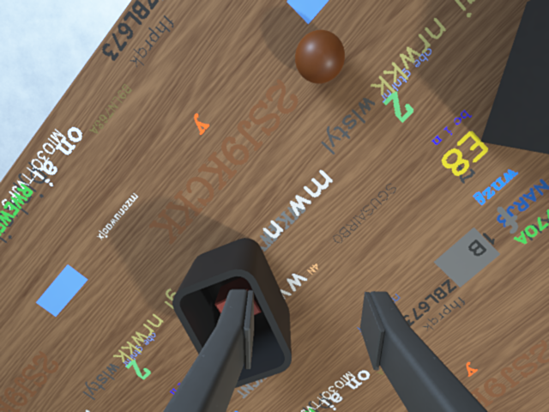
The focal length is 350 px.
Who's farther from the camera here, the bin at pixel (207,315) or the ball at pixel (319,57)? the bin
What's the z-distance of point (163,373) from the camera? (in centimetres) approx. 39.0 centimetres
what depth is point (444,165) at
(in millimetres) approx. 322 millimetres
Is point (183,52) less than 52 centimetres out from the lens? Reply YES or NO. YES
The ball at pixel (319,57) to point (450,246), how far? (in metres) approx. 0.222 metres
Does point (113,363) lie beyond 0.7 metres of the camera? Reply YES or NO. NO
